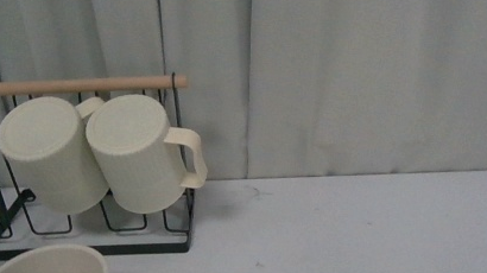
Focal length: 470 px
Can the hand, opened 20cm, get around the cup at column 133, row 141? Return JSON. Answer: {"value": true}
